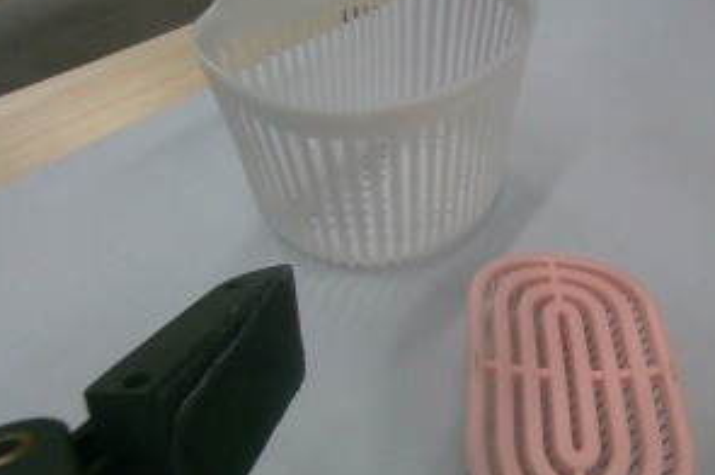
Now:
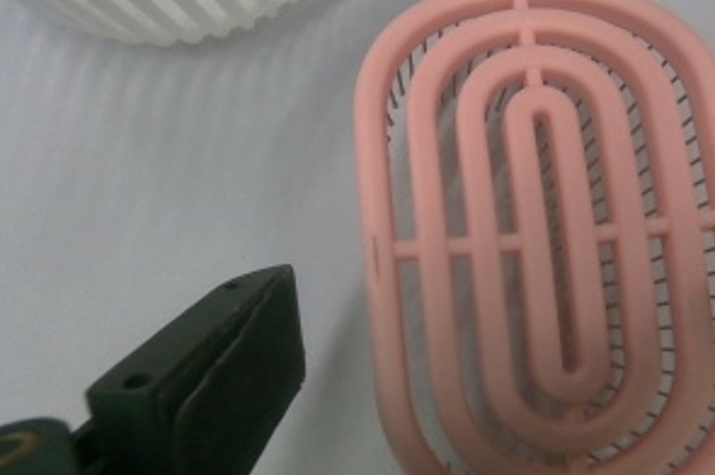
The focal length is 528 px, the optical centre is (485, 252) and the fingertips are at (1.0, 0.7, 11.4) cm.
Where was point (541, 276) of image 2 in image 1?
[561, 394]
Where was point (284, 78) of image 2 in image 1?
[409, 293]
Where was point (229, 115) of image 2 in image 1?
[373, 307]
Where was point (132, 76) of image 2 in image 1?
[323, 280]
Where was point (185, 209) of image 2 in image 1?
[337, 355]
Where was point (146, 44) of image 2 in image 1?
[337, 265]
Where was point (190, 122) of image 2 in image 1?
[350, 308]
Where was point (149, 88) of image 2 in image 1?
[331, 288]
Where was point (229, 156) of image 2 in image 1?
[369, 329]
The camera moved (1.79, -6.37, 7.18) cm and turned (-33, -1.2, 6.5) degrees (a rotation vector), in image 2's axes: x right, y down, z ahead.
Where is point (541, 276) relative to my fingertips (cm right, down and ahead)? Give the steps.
Same point in image 1: (561, 394)
Lens distortion: small
Without the rotation = (561, 394) rotated by (33, 1.2, -6.5) degrees = (572, 71)
Disparity in y = 71 - 276 = -205 px
Pixels from centre = 71 - 252 = -181 px
Depth = (focal length * move down - pixels from centre * move ahead) / disparity = (528 * (-6.37) - (-181) * 7.18) / (-205) = (-3363.36 - (-1299.58)) / (-205) = -2063.78 / (-205) = 10.1 cm
Right of the camera = (x - centre x) * depth / focal length = (541 - 485) * 10.1 / 528 = 1.1 cm
Down from the camera = (y - centre y) * depth / focal length = (276 - 252) * 10.1 / 528 = 0.5 cm
From the fingertips = (right, down, depth) - fingertips = (1.1, 0.5, 10.1) - (1.0, 0.7, 11.4) = (0.1, -0.2, -1.3) cm
Would the fingertips close on that exact spot? yes
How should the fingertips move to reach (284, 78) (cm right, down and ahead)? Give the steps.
Same point in image 1: (409, 293)
Lens distortion: small
Without the rotation = (409, 293) rotated by (33, 1.2, -6.5) degrees = (398, -25)
Disparity in x = 398 - 284 = 114 px
Pixels from centre = 398 - 485 = -87 px
Depth = (focal length * move right - pixels from centre * move ahead) / disparity = (528 * 1.79 - (-87) * 7.18) / 114 = (945.12 - (-624.66)) / 114 = 1569.78 / 114 = 13.8 cm
Right of the camera = (x - centre x) * depth / focal length = (284 - 485) * 13.8 / 528 = -5.3 cm
Down from the camera = (y - centre y) * depth / focal length = (78 - 252) * 13.8 / 528 = -4.5 cm
From the fingertips = (right, down, depth) - fingertips = (-5.3, -4.5, 13.8) - (1.0, 0.7, 11.4) = (-6.3, -5.2, 2.4) cm
Would the fingertips close on that exact spot? no
